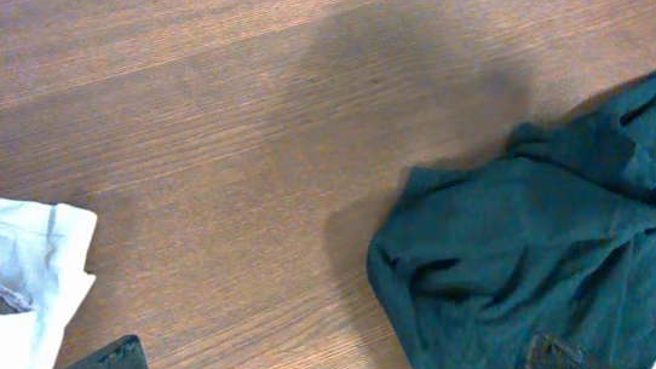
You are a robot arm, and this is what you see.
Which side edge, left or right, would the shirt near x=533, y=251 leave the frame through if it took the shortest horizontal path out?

right

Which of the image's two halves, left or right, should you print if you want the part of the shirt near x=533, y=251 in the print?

right

